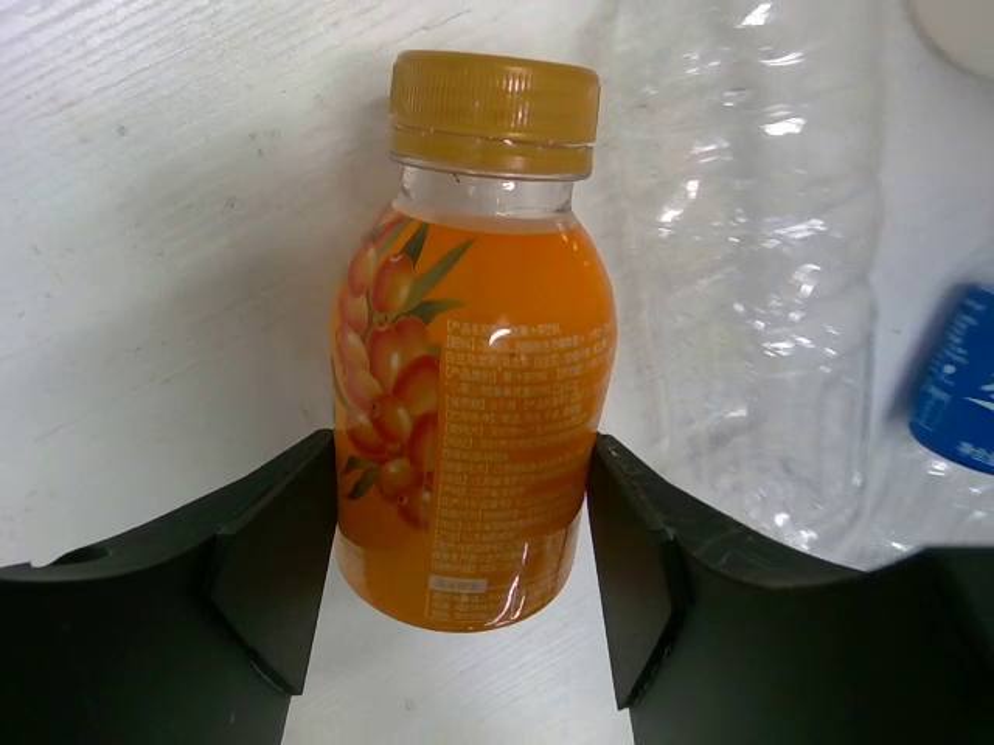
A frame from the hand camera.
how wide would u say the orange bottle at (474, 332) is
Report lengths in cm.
5.7 centimeters

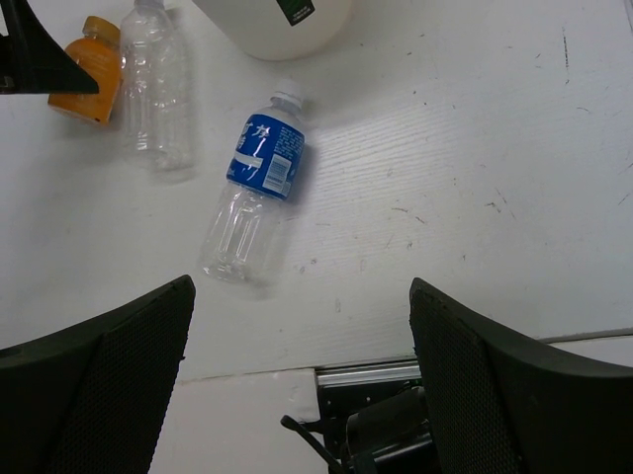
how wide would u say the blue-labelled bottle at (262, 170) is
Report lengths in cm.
6.2 centimeters

